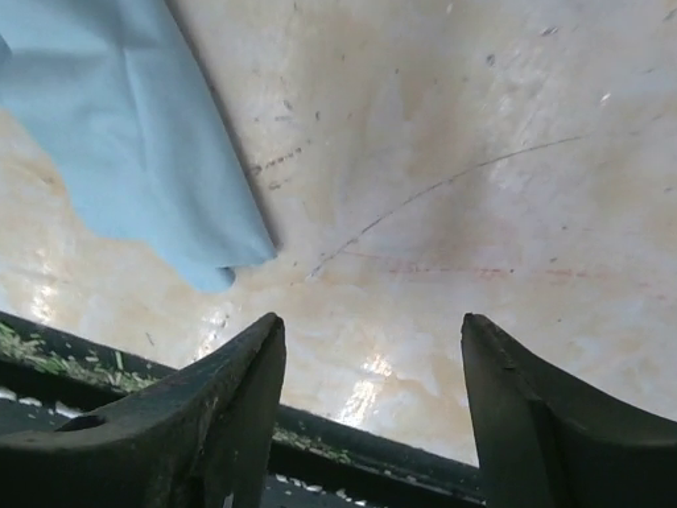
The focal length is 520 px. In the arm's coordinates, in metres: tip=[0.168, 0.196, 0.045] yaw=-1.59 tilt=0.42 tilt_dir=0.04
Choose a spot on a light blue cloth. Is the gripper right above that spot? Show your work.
Light blue cloth: at (77, 46)
Going straight down, the gripper lands at: (380, 261)
Error right in the image ≈ -0.081 m
Error up in the image ≈ 0.072 m
Image right, in the arm's axes = (cos(yaw), sin(yaw)) = (cos(-1.59), sin(-1.59)) = (-0.019, -1.000)
Image up, in the arm's axes = (-sin(yaw), cos(yaw)) = (1.000, -0.019)
Move = error right × image right + error up × image up = -0.081 × (-0.019, -1.000) + 0.072 × (1.000, -0.019) = (0.074, 0.080) m
Goal = tip + move = (0.168, 0.196) + (0.074, 0.080) = (0.242, 0.276) m
Distance to move = √(0.074² + 0.080²) = 0.109 m
Lined up (within 0.02 m)? 0.109 ≥ 0.02, so no
